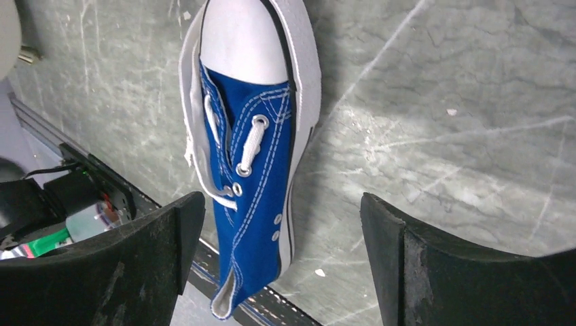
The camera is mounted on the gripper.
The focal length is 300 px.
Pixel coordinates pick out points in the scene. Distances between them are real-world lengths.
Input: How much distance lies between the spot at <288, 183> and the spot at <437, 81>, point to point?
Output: roughly 4.4 inches
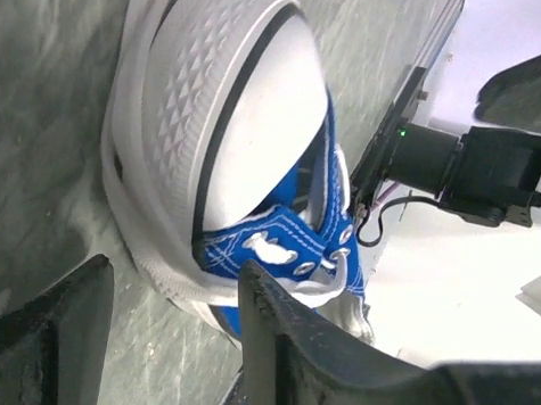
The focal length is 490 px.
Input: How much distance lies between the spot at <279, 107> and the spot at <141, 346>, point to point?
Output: roughly 4.9 inches
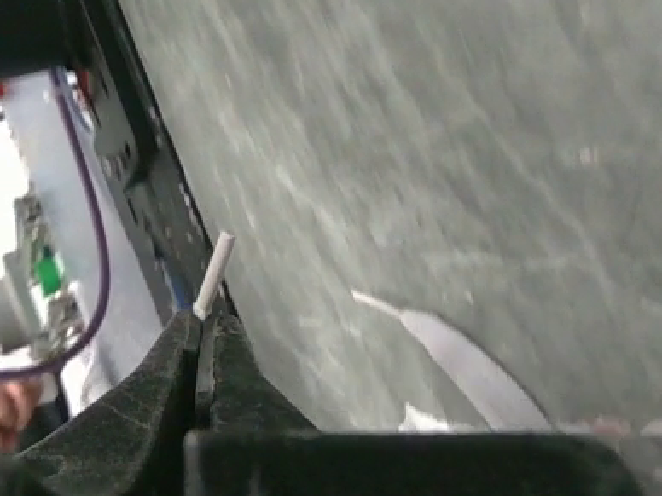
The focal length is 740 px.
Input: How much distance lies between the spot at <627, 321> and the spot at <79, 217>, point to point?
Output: roughly 20.1 inches
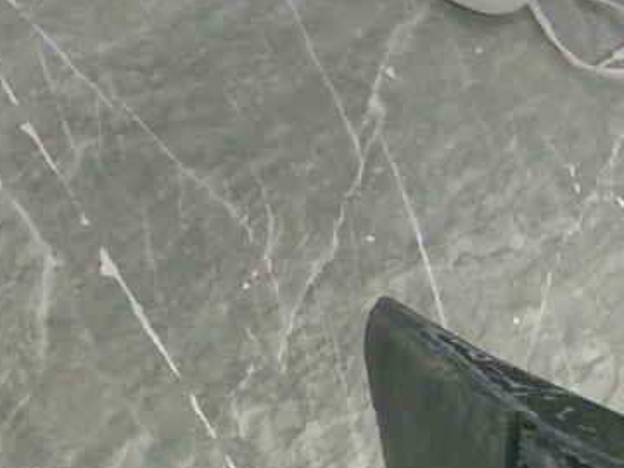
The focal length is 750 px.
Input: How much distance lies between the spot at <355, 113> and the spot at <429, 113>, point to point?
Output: roughly 2.2 inches
